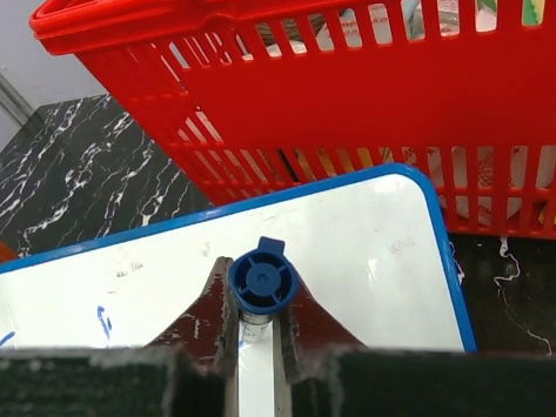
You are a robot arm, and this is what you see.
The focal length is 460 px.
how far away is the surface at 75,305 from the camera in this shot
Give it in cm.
about 25.1 centimetres
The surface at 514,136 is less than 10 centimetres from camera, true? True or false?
false
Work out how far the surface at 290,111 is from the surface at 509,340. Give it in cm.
about 20.6 centimetres
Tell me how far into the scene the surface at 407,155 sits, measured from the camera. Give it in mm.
about 305 millimetres
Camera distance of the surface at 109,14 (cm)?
about 25.9 centimetres
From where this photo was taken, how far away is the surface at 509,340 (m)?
about 0.301 metres
